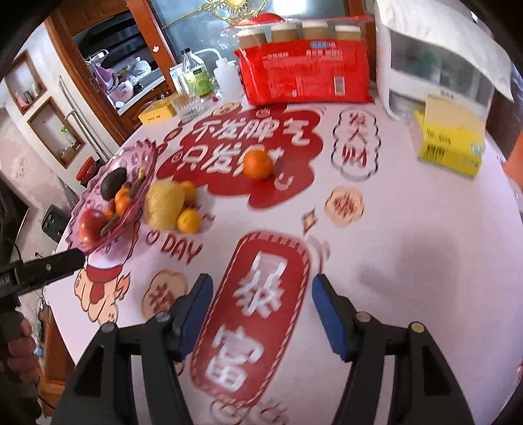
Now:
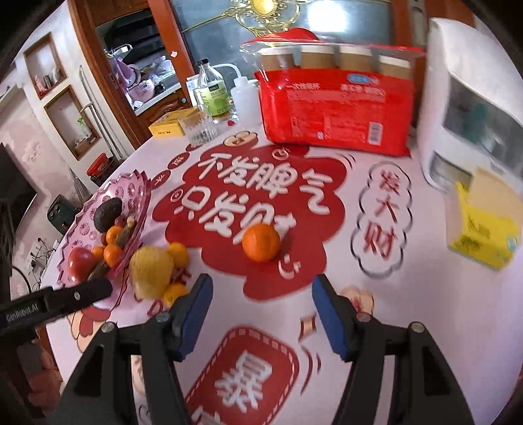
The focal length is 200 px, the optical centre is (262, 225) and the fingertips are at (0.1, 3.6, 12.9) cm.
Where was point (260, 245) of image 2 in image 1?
[258, 165]
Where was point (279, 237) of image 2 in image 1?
[272, 162]
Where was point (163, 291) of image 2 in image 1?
[178, 215]
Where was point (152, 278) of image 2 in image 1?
[167, 204]
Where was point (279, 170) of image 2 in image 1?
[264, 123]
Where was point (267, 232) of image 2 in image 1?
[262, 155]
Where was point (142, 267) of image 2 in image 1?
[159, 193]
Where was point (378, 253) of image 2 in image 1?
[355, 164]
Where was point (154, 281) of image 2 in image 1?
[169, 207]
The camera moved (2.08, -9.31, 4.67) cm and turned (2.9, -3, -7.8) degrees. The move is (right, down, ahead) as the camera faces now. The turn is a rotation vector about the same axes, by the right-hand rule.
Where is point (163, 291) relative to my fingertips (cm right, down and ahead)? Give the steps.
In image 1: (178, 215)
Lens distortion: too large to triangulate
Depth by eye ≈ 20.7 cm
Right of the camera ≈ -11.7 cm
Down from the camera ≈ 7.8 cm
From the fingertips = (right, down, depth) - fingertips = (-11.7, 7.8, 20.7) - (0.1, 3.6, 12.9) = (-11.8, 4.2, 7.8) cm
Between the fingers? no
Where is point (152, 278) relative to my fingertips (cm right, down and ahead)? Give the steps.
In image 1: (167, 204)
Lens distortion: too large to triangulate
Depth by eye ≈ 19.4 cm
Right of the camera ≈ -12.3 cm
Down from the camera ≈ 5.9 cm
From the fingertips = (right, down, depth) - fingertips = (-12.3, 5.9, 19.4) - (0.1, 3.6, 12.9) = (-12.4, 2.3, 6.5) cm
Between the fingers? no
